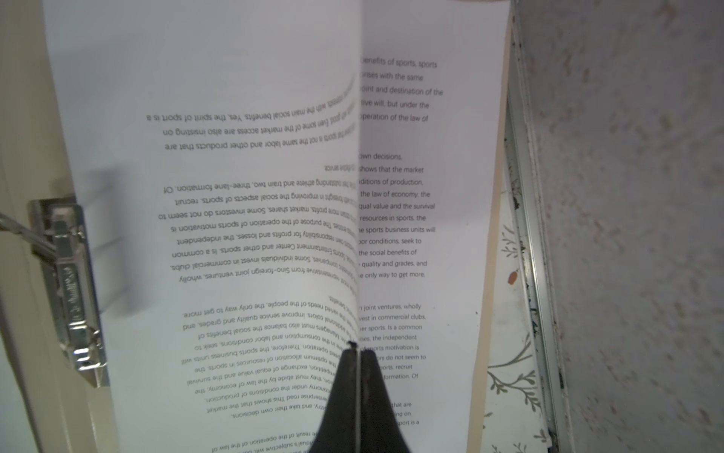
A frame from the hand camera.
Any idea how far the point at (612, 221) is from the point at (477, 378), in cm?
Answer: 12.8 centimeters.
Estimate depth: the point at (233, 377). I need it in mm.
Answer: 145 millimeters.
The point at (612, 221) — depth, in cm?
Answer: 16.0 centimeters.
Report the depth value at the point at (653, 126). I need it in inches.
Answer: 5.1 inches.
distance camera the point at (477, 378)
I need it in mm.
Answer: 169 millimeters.
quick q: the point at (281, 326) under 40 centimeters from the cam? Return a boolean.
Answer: True
